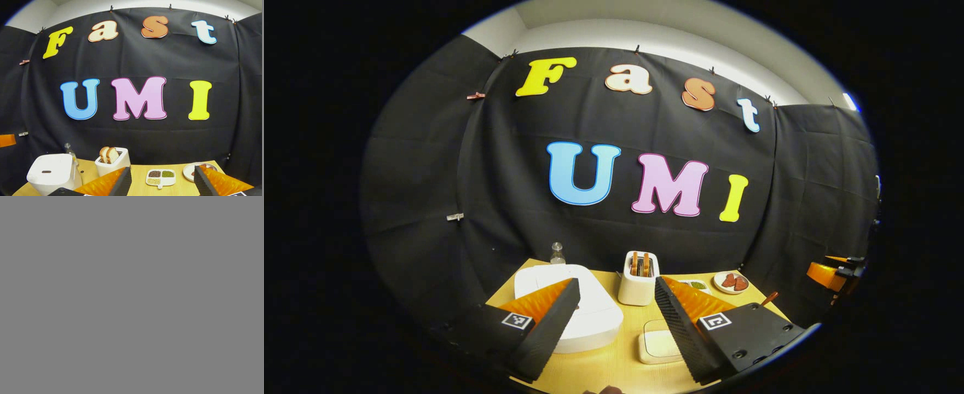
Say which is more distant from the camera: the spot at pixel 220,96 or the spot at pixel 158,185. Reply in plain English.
Ranking the spot at pixel 220,96 and the spot at pixel 158,185 by depth, the farther comes out as the spot at pixel 220,96.

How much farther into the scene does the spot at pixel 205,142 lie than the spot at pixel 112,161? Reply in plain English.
From the viewpoint, the spot at pixel 205,142 is farther than the spot at pixel 112,161 by approximately 22.5 cm.

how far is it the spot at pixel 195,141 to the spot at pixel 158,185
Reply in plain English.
The spot at pixel 195,141 and the spot at pixel 158,185 sit about 48.0 cm from each other.

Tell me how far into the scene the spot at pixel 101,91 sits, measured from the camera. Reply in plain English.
The z-distance from the camera to the spot at pixel 101,91 is 83.0 cm.

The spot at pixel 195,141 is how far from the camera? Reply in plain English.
From the viewpoint of this photo, the spot at pixel 195,141 is 78.4 cm away.

